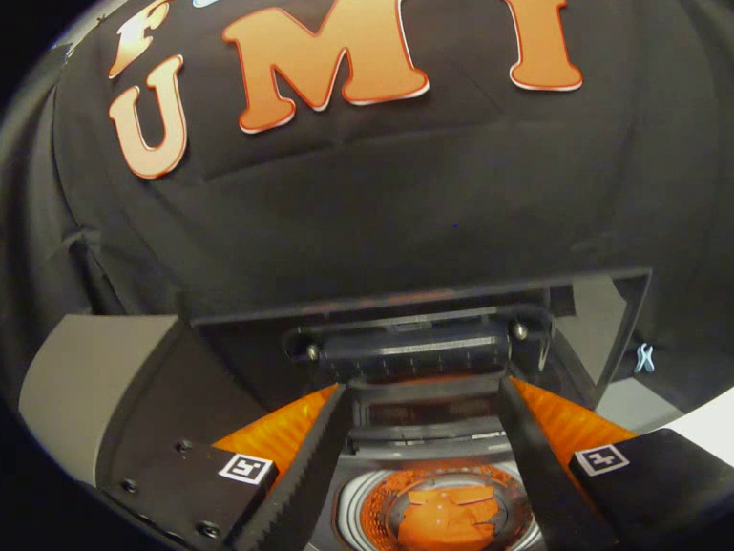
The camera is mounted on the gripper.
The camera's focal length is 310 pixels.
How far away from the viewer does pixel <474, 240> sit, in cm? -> approximately 63.2 centimetres
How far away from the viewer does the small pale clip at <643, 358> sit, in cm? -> approximately 82.6 centimetres
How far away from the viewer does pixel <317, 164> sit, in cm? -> approximately 56.9 centimetres
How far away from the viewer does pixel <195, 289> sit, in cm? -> approximately 83.6 centimetres
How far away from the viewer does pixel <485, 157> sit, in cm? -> approximately 51.9 centimetres
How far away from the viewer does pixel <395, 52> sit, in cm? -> approximately 40.9 centimetres
